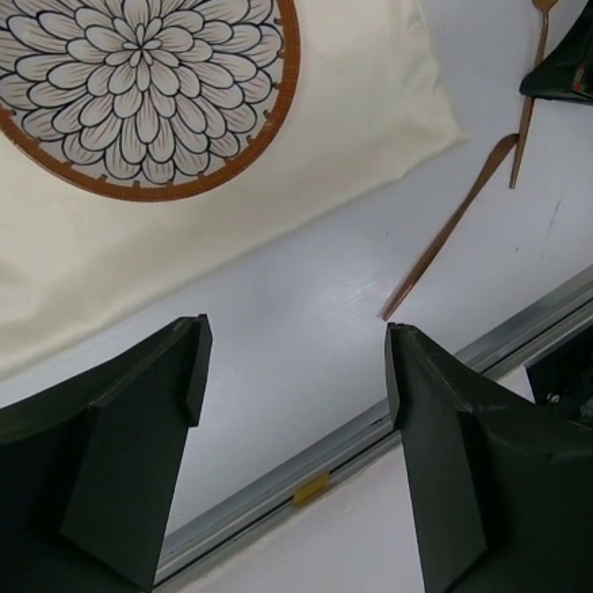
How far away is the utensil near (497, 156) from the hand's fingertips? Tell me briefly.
0.390m away.
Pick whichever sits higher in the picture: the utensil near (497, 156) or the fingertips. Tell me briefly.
In the picture, the utensil near (497, 156) appears higher than the fingertips.
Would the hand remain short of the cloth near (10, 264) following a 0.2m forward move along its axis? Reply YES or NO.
NO.
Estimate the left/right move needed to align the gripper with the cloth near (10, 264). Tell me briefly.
0.197m to the left, more or less.
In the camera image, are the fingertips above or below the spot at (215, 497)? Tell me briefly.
The fingertips appear above the spot at (215, 497) in the camera image.
